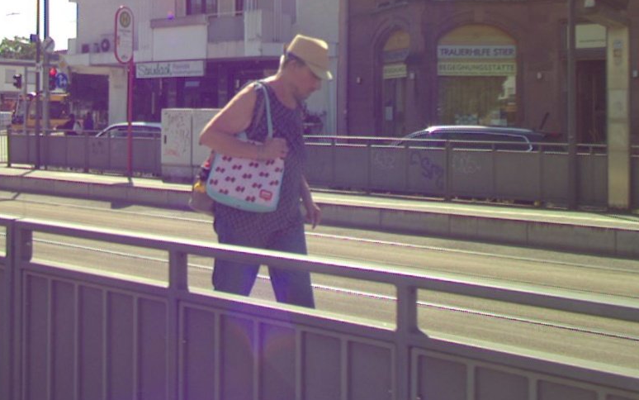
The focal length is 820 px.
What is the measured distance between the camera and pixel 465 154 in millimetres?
13784

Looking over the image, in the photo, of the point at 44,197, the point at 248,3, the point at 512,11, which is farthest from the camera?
the point at 248,3

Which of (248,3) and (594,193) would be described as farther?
(248,3)

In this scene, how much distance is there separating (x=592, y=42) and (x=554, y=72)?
1141mm

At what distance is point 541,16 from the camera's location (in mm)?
22660

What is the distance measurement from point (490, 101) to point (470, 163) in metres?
10.4

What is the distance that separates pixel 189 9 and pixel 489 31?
36.2 feet

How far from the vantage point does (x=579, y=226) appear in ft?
35.4

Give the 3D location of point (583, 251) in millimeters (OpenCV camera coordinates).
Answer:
(3033, 543, 10654)

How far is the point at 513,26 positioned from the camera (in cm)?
2282

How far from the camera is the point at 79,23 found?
31.6 m

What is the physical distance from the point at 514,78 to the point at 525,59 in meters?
0.79

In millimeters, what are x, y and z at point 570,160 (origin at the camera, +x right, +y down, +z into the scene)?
(3590, -606, 13025)

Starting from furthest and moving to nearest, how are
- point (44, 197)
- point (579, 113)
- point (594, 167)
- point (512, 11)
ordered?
point (579, 113) → point (512, 11) → point (44, 197) → point (594, 167)

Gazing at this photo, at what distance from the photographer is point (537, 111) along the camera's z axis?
2296 cm

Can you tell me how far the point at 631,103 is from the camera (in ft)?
40.4

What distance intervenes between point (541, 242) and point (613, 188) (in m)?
2.24

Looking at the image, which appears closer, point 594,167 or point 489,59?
point 594,167

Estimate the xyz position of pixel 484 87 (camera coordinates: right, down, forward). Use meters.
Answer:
(4.41, -3.05, 23.60)

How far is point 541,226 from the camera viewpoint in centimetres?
1096

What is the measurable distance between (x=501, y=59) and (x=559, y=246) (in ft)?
43.0

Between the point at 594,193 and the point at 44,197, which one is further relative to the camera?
the point at 44,197

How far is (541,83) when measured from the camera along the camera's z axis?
74.8 ft
